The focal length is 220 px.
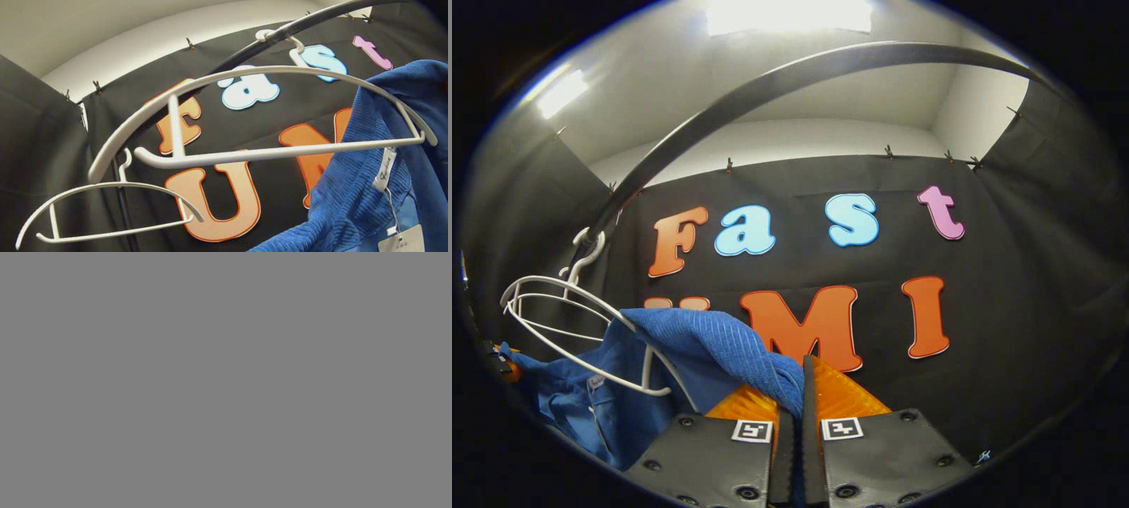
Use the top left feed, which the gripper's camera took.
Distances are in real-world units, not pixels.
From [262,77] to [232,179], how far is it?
1.548 feet

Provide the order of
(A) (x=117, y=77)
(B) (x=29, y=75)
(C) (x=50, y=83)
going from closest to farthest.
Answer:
(B) (x=29, y=75)
(A) (x=117, y=77)
(C) (x=50, y=83)

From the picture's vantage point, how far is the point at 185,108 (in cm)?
85.5

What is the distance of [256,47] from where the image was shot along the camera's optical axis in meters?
0.259

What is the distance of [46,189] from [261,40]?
70.5 cm

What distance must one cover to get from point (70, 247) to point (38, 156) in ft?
1.193

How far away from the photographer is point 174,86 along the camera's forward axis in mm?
910

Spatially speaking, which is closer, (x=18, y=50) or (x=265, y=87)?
(x=265, y=87)

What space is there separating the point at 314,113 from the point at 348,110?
156mm

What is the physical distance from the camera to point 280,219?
0.640 meters

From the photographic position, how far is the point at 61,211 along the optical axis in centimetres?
47.0

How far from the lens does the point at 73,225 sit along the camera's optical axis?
47.8 cm

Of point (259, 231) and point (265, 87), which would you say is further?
point (265, 87)

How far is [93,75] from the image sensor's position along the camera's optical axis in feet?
5.665

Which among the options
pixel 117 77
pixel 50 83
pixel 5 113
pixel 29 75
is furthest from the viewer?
pixel 50 83

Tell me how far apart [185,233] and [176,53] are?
0.926 m

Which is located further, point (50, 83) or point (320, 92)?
point (50, 83)

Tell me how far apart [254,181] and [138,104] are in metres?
0.620

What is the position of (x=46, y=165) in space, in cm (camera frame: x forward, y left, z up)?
(52.3, 58.1, -11.7)

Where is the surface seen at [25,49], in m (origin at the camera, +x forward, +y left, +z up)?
(1.301, 1.763, 1.045)

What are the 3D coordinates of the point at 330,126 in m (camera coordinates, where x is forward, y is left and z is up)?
(0.727, -0.395, 0.020)

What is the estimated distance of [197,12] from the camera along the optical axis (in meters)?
1.977

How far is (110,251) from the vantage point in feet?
1.798
